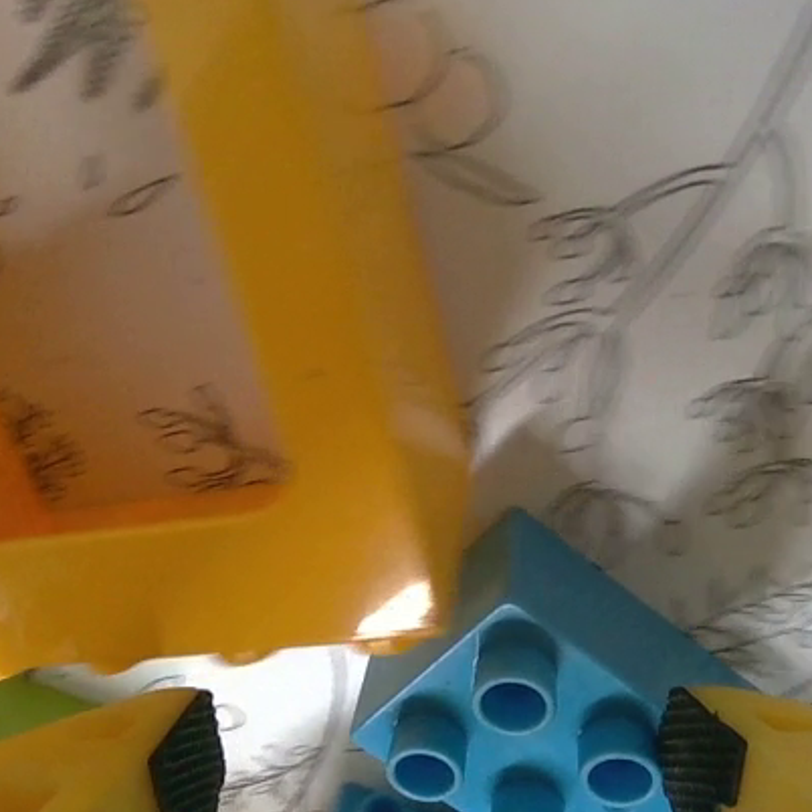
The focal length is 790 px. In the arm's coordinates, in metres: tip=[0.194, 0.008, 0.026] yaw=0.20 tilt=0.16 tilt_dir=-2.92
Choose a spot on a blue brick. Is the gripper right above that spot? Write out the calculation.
Blue brick: pixel (522, 734)
Going straight down, the gripper lands at: (446, 720)
Gap right in the image ≈ 0.010 m
Gap up in the image ≈ 0.002 m
Image right, in the arm's axes = (cos(yaw), sin(yaw)) = (cos(0.20), sin(0.20)) = (0.980, 0.199)
Image up, in the arm's axes = (-sin(yaw), cos(yaw)) = (-0.199, 0.980)
Move = gap right × image right + gap up × image up = 0.010 × (0.980, 0.199) + 0.002 × (-0.199, 0.980) = (0.009, 0.004) m
New position = tip + move = (0.194, 0.008) + (0.009, 0.004) = (0.203, 0.012) m
Length of the move = √(0.009² + 0.004²) = 0.010 m
Lined up (within 0.02 m)? 0.010 < 0.02, so yes
